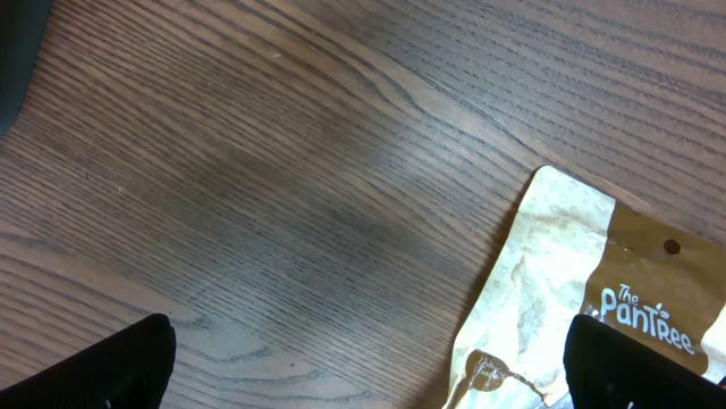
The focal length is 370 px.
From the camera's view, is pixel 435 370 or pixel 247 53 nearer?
pixel 247 53

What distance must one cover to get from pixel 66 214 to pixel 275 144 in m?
0.115

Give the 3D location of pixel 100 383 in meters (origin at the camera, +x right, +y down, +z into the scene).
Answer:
(-0.048, 0.033, 0.067)

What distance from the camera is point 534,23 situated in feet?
0.567

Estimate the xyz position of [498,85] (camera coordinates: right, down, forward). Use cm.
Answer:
(6.5, -5.8, 17.8)

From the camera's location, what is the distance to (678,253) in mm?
185

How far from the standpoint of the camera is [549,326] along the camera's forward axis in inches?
7.33

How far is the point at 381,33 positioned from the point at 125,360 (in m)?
0.160

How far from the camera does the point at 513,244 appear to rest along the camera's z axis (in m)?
0.186

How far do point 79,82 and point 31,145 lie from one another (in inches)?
1.63

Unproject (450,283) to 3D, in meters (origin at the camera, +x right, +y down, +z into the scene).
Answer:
(0.046, 0.042, 0.198)

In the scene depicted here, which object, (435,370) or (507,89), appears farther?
(435,370)

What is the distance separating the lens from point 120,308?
19.8 cm

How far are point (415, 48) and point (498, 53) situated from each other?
0.131ft

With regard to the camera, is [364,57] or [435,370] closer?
[364,57]

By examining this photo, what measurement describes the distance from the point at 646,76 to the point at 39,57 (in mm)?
292

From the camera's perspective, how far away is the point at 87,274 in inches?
7.64

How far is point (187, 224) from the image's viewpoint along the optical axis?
7.45 inches

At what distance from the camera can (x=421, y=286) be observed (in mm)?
198

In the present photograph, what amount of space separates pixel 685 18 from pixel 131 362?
25.4 cm

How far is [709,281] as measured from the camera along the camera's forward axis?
18.5 cm
